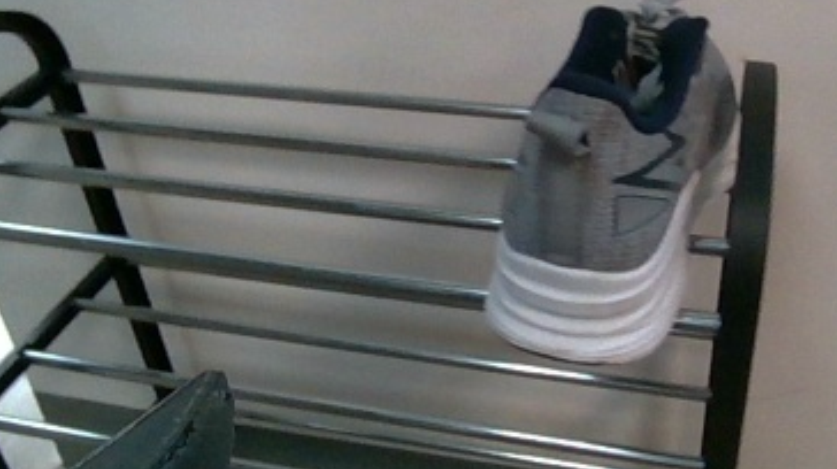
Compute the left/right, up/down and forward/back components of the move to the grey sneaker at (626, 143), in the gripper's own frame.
Right 27 mm, down 99 mm, forward 262 mm.
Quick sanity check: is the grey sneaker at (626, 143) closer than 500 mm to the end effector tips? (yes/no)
Yes.
